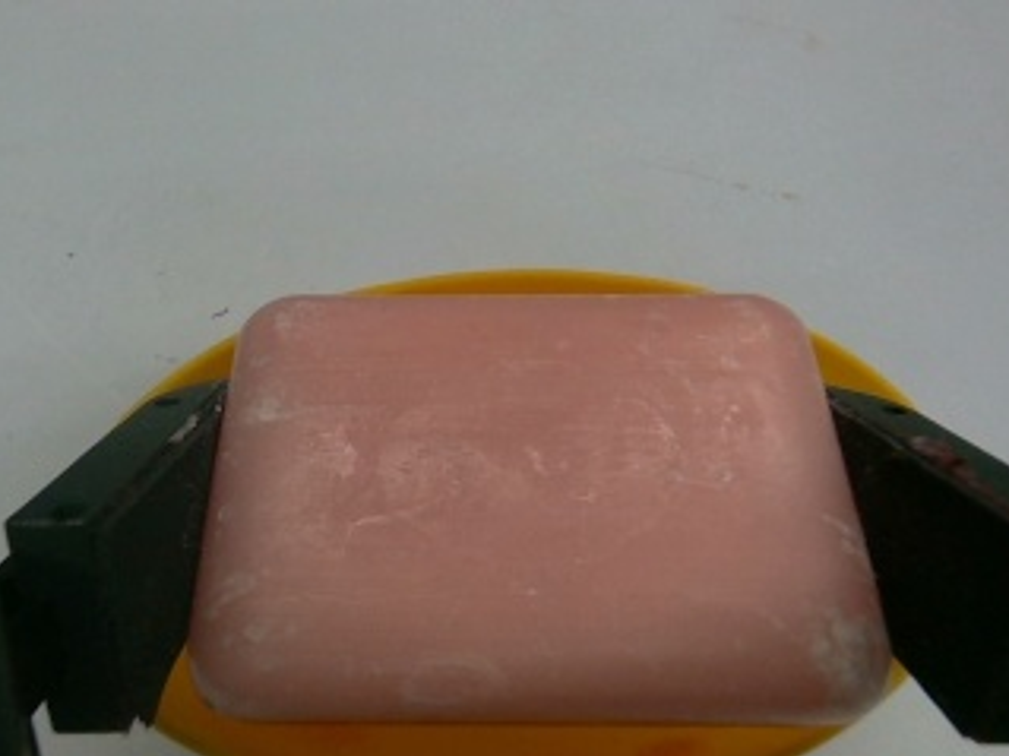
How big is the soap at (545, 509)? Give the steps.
Real span ≈ 7.1 cm
Edges: (210, 509), (852, 509)
Apparent span = 852 - 210 = 642 px
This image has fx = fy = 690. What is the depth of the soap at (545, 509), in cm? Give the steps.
Distance from the camera = focal length × real span / apparent span = 690 × 7.1 / 642 = 7.6 cm
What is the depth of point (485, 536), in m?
0.07
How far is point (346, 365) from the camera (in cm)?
8.1
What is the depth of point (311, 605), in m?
0.07
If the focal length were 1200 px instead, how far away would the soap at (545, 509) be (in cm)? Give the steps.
Distance from the camera = focal length × real span / apparent span = 1200 × 7.1 / 642 = 13.3 cm
